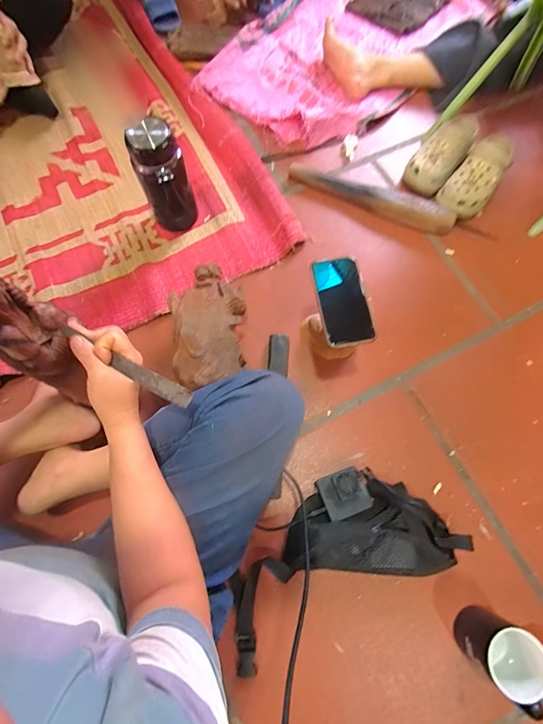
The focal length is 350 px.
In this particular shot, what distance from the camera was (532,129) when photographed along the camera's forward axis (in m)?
0.88

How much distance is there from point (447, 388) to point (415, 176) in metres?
0.48

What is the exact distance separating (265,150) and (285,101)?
166 mm

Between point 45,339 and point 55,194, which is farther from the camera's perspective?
point 55,194

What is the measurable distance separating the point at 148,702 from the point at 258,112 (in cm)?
109.2

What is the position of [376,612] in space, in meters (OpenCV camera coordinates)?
(0.169, 0.402, 0.555)

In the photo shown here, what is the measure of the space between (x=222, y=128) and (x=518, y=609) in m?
1.14

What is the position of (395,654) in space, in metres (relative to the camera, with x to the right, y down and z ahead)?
(0.192, 0.452, 0.536)

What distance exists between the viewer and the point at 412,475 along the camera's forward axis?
2.045ft

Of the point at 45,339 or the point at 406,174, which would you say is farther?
the point at 406,174

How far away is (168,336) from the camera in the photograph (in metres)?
0.73

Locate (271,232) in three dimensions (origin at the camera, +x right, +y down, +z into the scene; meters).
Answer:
(-0.001, -0.294, 0.786)

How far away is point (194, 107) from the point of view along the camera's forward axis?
2.909 feet

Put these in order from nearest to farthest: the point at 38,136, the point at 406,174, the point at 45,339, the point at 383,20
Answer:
the point at 45,339
the point at 406,174
the point at 38,136
the point at 383,20

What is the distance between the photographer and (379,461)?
63.3 centimetres

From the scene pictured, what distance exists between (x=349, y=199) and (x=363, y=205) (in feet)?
0.11

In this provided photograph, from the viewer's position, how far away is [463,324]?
71.7 cm

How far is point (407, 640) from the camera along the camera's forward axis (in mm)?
540

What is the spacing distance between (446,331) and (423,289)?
4.21 inches

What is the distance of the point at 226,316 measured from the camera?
64.2cm

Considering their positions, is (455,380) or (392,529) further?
(455,380)

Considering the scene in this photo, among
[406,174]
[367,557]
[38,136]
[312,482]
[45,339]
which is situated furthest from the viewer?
[38,136]

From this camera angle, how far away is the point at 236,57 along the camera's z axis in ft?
3.04
